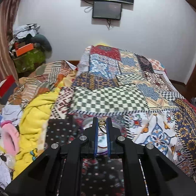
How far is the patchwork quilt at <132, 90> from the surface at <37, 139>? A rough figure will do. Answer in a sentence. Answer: The distance separating the patchwork quilt at <132, 90> and the surface at <37, 139> is roughly 384 millimeters.
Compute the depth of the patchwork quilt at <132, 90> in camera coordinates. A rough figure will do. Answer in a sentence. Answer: Seen from the camera, the patchwork quilt at <132, 90> lies at a depth of 339 millimeters.
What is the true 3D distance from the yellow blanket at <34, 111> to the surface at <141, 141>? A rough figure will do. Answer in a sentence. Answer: As the crow flies, the yellow blanket at <34, 111> to the surface at <141, 141> is 393 millimeters.
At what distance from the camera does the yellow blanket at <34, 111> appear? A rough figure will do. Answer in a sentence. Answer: The estimated depth of the yellow blanket at <34, 111> from the camera is 310 millimeters.
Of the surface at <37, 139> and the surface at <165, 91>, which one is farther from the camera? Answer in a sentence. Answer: Given the surface at <165, 91> and the surface at <37, 139>, the farther one from the lens is the surface at <165, 91>.
